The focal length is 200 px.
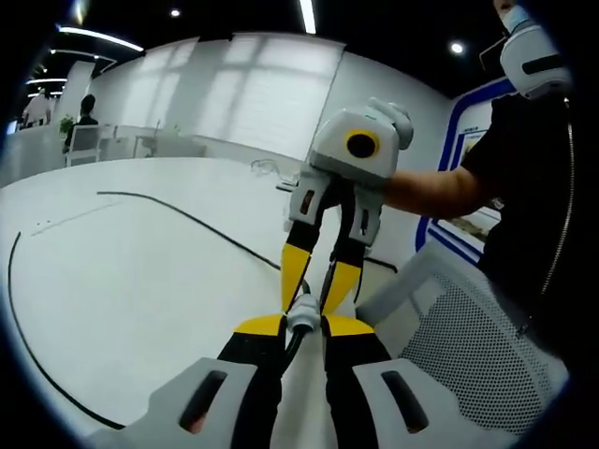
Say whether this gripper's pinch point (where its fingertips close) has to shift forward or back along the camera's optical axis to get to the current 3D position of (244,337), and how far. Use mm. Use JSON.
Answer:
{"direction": "back", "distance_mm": 37}

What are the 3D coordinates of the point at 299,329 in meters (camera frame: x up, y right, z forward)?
(-0.066, -0.003, 0.116)

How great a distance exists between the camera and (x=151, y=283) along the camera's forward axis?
7.76 inches

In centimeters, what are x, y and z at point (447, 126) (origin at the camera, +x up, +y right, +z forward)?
(137.9, 198.9, 192.0)

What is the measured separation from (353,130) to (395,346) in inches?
10.03

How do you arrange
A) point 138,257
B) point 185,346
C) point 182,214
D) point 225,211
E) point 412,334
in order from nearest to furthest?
point 185,346 < point 412,334 < point 138,257 < point 182,214 < point 225,211

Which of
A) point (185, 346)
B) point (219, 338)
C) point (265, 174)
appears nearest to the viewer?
point (185, 346)

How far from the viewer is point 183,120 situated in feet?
7.583

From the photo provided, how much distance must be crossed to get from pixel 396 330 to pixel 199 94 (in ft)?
10.972

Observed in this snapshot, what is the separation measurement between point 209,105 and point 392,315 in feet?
10.214

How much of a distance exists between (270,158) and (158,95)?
2550 millimetres

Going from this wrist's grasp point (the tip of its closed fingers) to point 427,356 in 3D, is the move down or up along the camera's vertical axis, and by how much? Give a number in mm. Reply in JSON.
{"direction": "down", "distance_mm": 87}

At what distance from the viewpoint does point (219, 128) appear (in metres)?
2.329

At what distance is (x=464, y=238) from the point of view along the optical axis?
1294mm

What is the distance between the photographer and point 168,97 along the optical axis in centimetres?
220.0

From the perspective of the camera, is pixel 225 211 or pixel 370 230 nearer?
pixel 370 230

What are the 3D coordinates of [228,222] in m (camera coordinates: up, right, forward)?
(0.012, -0.183, 0.468)

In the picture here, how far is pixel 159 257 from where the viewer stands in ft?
0.821

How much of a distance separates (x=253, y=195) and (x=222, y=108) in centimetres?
229.0

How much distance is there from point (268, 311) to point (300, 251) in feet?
0.451

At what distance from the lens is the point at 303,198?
172mm

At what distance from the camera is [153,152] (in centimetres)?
222.8

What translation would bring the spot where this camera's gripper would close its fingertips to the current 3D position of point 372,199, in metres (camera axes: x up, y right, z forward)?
(0.085, 0.064, 0.067)

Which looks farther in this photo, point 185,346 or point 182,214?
point 182,214

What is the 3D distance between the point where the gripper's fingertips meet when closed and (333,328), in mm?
27

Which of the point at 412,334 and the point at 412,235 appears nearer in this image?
the point at 412,334

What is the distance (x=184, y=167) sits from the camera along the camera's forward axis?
913 mm
